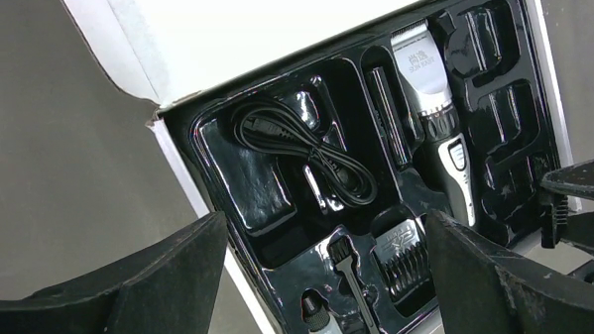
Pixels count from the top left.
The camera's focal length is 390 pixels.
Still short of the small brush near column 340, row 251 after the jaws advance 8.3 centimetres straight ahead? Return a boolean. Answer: false
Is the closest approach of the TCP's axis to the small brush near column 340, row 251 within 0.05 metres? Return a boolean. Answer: false
